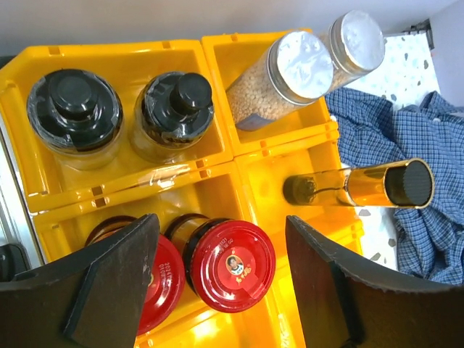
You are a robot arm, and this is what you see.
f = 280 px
Input: Forward gap along the gripper's axis between gripper tips and the yellow plastic compartment tray @ (x=54, y=185), in m? Format: JSON
Output: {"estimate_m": 0.082}
Input: Find the left/right offset of the yellow plastic compartment tray @ (x=54, y=185) relative to the tips of the gripper. Measure in m. Format: JSON Count right as positive.
Output: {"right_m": -0.155}
Input: my fingertips and the red-lidded jar @ (x=164, y=289), less than 0.031 m apart? Format: JSON
Output: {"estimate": false}
